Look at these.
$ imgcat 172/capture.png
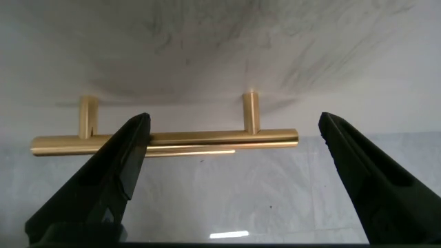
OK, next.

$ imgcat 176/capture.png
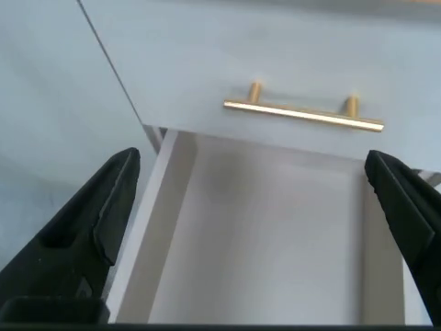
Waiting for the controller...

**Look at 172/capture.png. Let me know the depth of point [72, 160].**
Estimated at 49.1 cm.

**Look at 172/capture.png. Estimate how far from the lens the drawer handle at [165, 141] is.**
It's 14.9 cm away.

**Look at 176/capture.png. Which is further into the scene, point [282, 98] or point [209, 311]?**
Point [209, 311] lies farther out.

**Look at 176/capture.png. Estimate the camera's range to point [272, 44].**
It's roughly 27.8 cm from the lens.

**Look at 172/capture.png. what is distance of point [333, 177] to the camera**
I'd estimate 53.8 cm.

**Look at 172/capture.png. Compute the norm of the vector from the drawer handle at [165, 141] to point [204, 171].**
~37.7 cm

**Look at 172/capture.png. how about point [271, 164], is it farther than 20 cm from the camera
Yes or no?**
yes

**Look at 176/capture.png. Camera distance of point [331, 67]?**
The camera is 28.6 cm from point [331, 67].

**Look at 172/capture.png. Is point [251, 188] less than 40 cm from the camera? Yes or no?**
no

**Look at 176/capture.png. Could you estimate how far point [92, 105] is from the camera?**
I'd estimate 42.1 cm.

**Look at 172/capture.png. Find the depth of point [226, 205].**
Looks like 51.3 cm.

